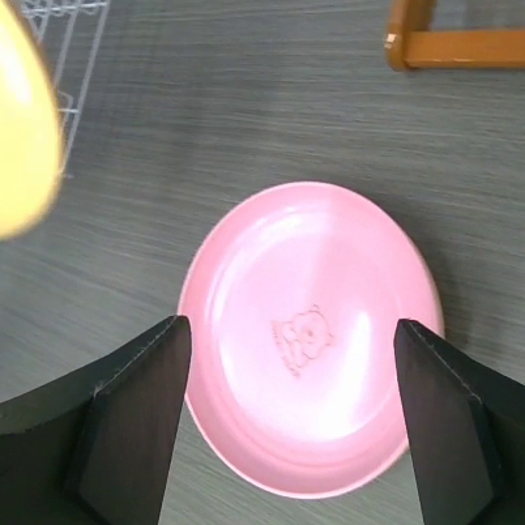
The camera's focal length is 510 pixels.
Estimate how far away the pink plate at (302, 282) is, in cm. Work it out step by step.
Actual size ≈ 19.6 cm
Opposite edges: (258, 486), (348, 190)
Size in pixels = √((348 − 258)² + (486 − 190)²) = 309 px
Distance from the camera = focal length × actual size / size in pixels = 510 × 19.6 / 309 = 32.3 cm
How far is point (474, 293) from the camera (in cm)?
30.5
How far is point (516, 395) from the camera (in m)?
0.09
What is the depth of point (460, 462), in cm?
9.1
